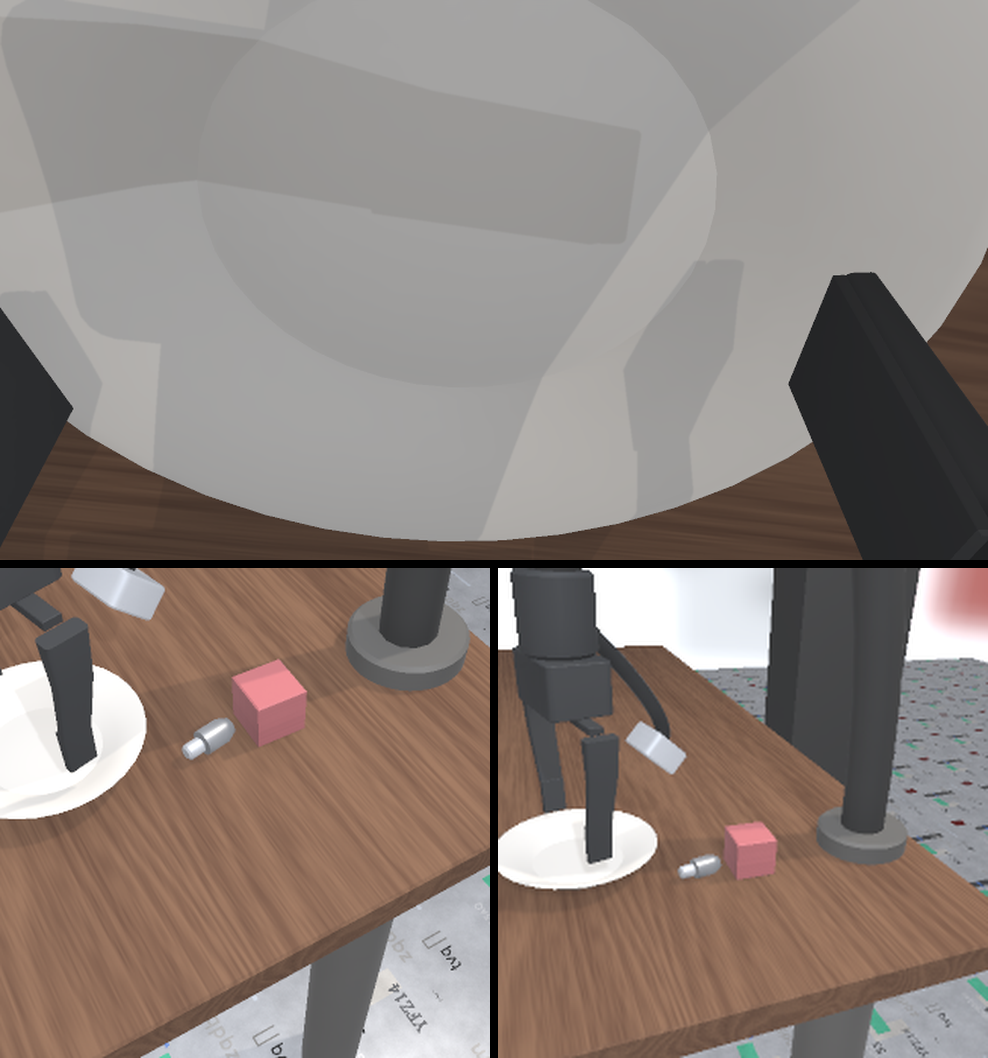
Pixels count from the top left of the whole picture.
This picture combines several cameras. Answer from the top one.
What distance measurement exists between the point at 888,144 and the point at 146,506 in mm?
180

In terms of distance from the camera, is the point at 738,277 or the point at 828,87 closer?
the point at 828,87

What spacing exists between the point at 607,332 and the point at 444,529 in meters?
0.056

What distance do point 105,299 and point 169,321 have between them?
1.1cm

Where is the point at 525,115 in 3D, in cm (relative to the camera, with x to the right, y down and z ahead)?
(0.4, -2.3, 9.5)

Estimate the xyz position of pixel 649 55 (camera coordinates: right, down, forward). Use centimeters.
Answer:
(2.0, -2.9, 9.0)

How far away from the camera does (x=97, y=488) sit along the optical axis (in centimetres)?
16.8

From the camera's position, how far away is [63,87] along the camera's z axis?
82 mm

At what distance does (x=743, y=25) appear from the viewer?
0.081 meters

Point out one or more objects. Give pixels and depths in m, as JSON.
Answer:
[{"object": "plate", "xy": [472, 237], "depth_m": 0.110}]

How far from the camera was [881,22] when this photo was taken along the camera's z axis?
0.075 meters

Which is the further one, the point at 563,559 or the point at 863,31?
the point at 563,559

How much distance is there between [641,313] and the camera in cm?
12.3

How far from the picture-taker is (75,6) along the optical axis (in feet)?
0.245

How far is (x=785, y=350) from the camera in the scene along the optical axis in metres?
0.115

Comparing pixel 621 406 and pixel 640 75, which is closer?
pixel 640 75

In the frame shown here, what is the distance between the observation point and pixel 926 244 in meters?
0.094

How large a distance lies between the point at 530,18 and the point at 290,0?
0.029 metres
